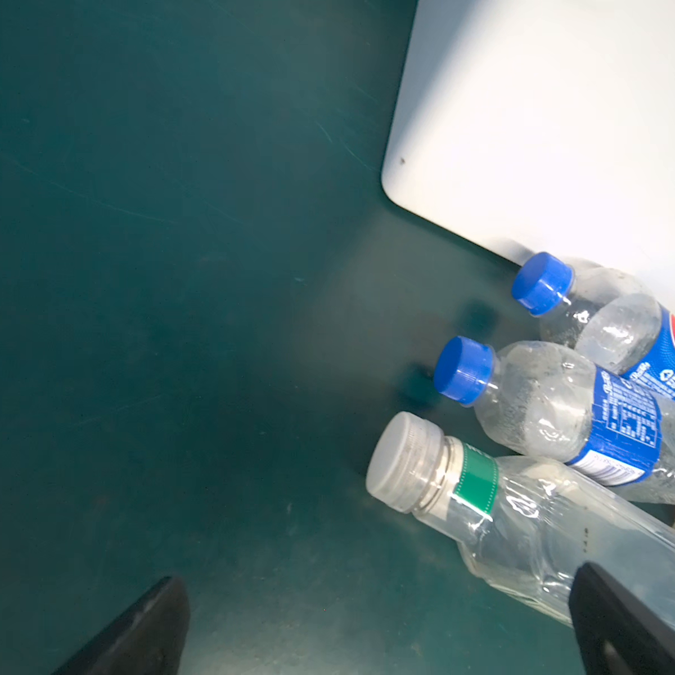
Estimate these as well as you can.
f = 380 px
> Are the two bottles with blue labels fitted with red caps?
No, their caps are blue.
> How far ahead of the fingertips is the white-capped bottle at (541,527), measured along the gripper's pointing direction in centimetres? Leave out the unit.
5.4
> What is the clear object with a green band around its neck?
A plastic bottle
> Does the white-capped bottle at (541,527) appear on the left or right relative to the tool tip?
right
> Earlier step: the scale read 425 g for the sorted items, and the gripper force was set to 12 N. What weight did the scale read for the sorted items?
425 g
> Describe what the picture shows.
Three clear plastic bottles lie on a dark green surface beside a flat white object with a rounded corner, with dark gripper fingers at the bottom edge.
